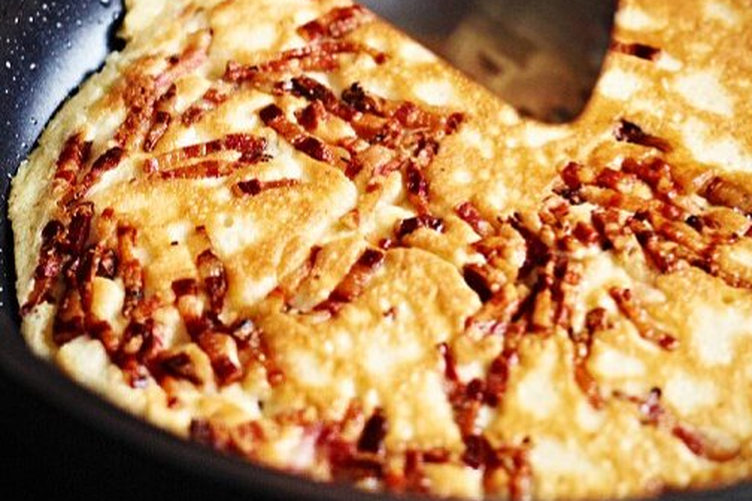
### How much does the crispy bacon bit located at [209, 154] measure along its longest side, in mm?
About 27 mm.

